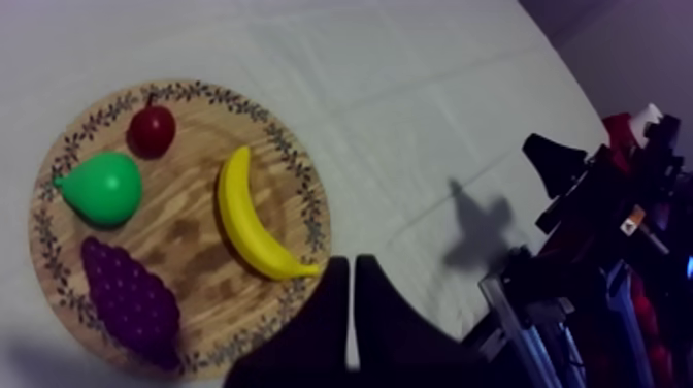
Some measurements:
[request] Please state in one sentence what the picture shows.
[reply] The picture shows four pieces of imitation fruit on a round decorated plate, with a dark gripper in the foreground and machinery to the right.
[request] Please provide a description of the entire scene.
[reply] A round plate with a leafy border rests on a pale cloth and holds a yellow banana, a green pear, a purple bunch of grapes and a small red fruit. Two dark gripper fingers extend from the bottom edge of the view. On the right there is dark mechanical equipment with some red parts, and a shadow falls on the cloth nearby.
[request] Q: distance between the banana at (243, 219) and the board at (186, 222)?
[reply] Close to 2.6 inches.
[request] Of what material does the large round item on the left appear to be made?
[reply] It appears to be made of wood.
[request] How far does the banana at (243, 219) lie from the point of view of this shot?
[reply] Approximately 15.3 inches.
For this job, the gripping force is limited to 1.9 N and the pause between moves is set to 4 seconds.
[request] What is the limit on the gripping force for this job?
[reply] 1.9 N
